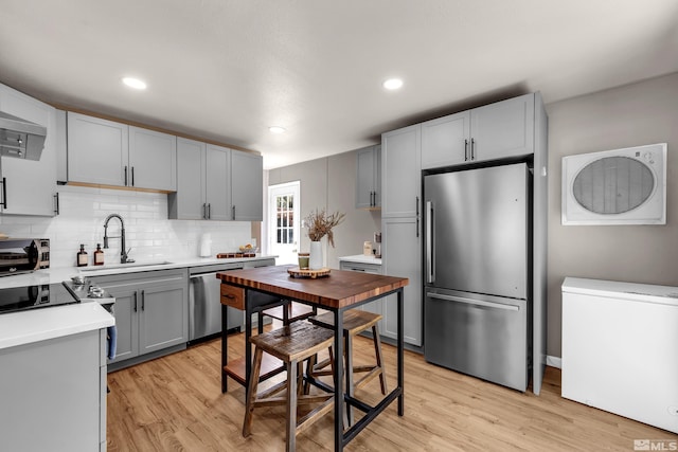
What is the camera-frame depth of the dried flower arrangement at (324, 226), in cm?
222.3
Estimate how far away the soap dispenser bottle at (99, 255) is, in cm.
312.1
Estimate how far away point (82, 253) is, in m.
3.021
